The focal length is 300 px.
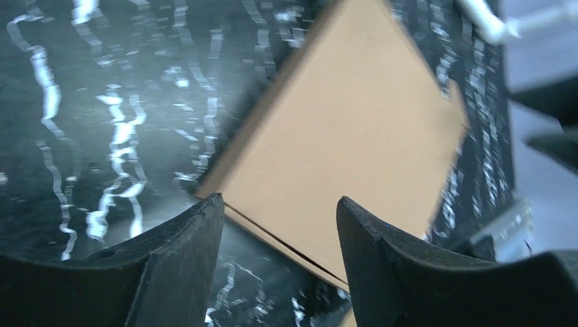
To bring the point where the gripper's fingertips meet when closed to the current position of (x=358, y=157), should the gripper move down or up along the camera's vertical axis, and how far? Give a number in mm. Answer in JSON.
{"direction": "up", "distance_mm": 26}

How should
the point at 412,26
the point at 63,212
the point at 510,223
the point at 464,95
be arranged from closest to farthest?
the point at 63,212
the point at 412,26
the point at 464,95
the point at 510,223

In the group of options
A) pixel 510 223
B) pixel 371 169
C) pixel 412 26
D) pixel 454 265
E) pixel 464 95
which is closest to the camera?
pixel 454 265

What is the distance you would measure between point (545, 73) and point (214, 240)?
734 millimetres

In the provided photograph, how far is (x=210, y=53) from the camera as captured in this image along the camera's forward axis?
26.3 centimetres

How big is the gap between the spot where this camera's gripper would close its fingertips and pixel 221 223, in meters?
0.03

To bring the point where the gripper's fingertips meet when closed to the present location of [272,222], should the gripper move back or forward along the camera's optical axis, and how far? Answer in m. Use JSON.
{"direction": "forward", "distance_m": 0.078}

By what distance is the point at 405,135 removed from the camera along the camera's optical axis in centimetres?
31.6

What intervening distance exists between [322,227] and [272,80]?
15.3 cm

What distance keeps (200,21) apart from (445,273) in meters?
0.27

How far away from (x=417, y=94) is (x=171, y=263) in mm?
321

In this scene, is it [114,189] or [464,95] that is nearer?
[114,189]

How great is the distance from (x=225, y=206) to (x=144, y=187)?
7.8 cm

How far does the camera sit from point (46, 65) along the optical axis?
201mm

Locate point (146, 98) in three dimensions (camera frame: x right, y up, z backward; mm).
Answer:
(-110, 55, -236)

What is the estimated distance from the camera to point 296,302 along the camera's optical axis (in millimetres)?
320

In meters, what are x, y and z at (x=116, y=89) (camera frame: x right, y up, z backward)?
(-0.128, 0.059, -0.224)

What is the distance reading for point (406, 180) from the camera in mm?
319

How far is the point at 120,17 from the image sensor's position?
0.22 metres

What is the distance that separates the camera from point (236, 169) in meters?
0.21

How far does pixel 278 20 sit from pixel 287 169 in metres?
0.17

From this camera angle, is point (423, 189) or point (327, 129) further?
point (423, 189)

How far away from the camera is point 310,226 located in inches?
9.78

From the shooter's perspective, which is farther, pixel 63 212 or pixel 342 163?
pixel 342 163

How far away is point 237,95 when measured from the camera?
0.28 metres

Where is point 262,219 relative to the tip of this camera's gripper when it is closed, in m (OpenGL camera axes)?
(-0.013, -0.022, -0.073)

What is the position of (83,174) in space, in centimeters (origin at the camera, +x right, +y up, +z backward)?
(-14.7, -0.6, -21.4)
